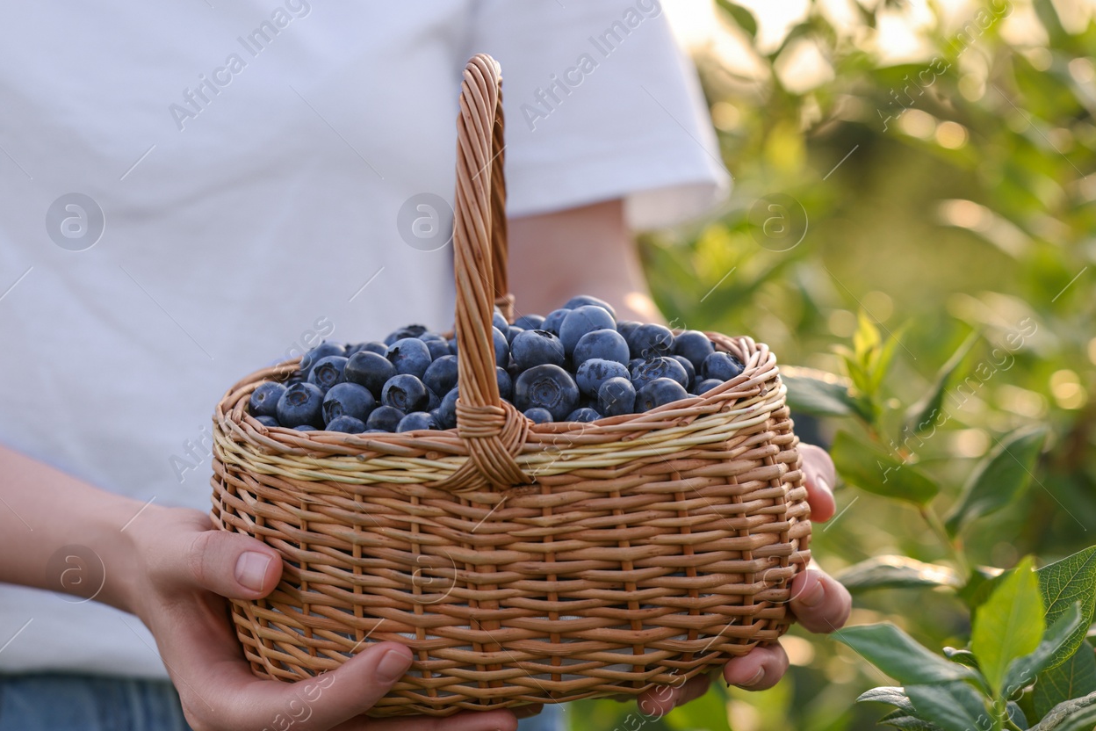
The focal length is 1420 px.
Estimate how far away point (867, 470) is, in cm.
59.4
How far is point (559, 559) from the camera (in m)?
0.495
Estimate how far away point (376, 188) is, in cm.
67.8
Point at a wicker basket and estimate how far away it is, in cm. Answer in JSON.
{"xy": [522, 516], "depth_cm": 49.1}
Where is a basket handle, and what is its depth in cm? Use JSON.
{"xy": [482, 285], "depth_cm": 48.9}
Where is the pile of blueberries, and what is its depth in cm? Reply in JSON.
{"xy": [525, 375], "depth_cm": 52.4}
